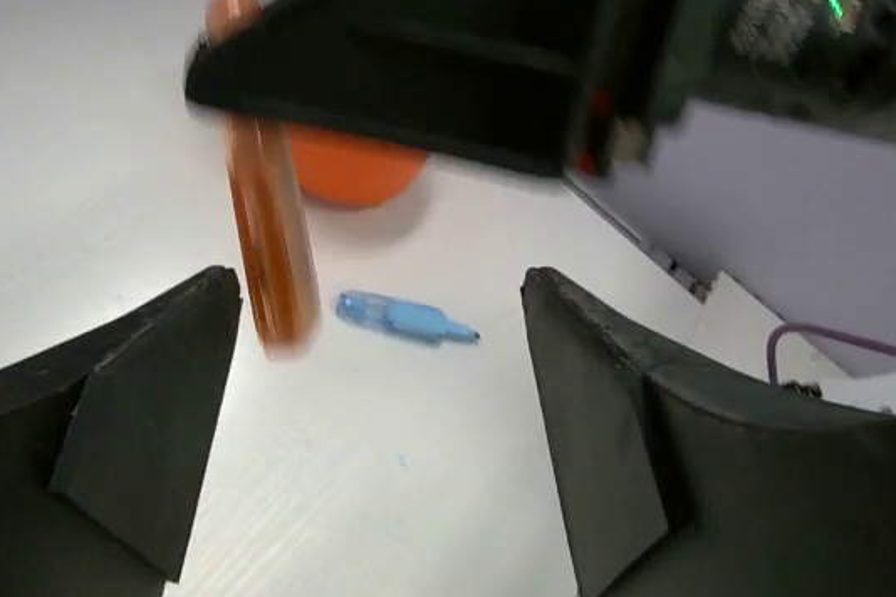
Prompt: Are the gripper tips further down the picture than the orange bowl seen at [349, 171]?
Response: yes

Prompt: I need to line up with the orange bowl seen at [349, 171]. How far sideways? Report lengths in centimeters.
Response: left 3.4cm

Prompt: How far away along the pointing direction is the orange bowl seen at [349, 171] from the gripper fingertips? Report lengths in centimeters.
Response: about 25.1cm

